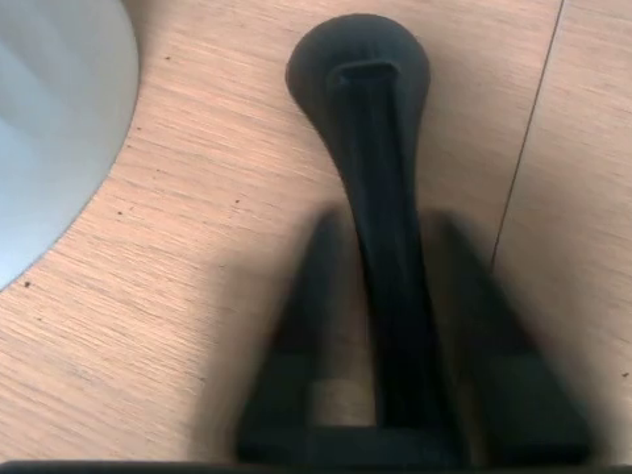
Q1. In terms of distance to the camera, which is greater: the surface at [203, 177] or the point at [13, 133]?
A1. The more distant is the surface at [203, 177].

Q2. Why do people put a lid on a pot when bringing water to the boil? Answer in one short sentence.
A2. A lid keeps the heat in so the water boils faster.

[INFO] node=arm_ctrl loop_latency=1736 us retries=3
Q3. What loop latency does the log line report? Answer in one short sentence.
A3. The loop latency is 1736 us.

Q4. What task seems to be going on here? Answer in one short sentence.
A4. The long black item seems to be about to be picked up.

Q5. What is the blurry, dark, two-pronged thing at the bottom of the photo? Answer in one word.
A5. Gripper

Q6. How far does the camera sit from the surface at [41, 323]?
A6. It's 0.126 m away.

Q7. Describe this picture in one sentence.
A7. A long black object with a wide rounded end lies on a light wooden surface, with blurry dark shapes around its lower part and a smooth whitish curved object at the left.

